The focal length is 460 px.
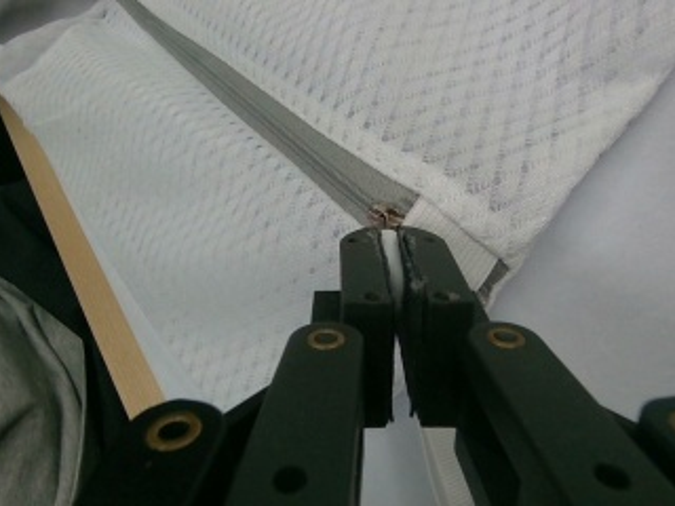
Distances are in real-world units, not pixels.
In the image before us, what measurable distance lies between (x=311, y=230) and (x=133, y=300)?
0.087 meters

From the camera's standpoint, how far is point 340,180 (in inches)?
6.07

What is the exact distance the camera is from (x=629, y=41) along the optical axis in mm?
126

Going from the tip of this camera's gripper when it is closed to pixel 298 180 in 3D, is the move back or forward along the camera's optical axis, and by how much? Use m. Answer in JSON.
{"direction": "forward", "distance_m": 0.053}

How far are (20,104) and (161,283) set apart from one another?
155mm

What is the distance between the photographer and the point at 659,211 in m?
0.112

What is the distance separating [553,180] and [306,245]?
0.076m

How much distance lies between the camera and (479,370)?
0.209ft

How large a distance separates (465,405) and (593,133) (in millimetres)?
92

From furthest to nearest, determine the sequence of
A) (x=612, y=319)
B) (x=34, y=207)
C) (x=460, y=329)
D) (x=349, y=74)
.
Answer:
(x=34, y=207)
(x=349, y=74)
(x=612, y=319)
(x=460, y=329)

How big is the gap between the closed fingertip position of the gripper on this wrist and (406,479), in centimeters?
5.0

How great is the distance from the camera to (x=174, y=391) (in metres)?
0.172

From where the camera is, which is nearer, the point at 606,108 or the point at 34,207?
the point at 606,108

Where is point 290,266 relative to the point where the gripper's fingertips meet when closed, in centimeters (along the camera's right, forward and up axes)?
(-3.0, 3.7, 0.2)

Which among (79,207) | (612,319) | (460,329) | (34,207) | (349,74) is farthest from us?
(34,207)

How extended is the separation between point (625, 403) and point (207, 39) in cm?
22.0

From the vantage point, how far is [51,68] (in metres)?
0.253

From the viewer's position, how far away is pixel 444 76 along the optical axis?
0.152 meters

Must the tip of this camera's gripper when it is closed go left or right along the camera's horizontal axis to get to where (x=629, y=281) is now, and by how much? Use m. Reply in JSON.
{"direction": "right", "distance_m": 0.058}

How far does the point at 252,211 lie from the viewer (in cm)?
16.8

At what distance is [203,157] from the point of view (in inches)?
7.42

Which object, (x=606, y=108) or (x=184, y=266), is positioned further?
(x=184, y=266)

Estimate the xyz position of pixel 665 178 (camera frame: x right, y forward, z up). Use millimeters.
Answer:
(85, 114, 20)

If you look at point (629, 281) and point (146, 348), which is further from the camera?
point (146, 348)

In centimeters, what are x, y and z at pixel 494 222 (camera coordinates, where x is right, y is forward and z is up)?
(3.8, 10.9, 0.7)

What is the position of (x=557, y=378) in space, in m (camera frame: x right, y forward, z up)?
(0.029, 0.059, -0.017)
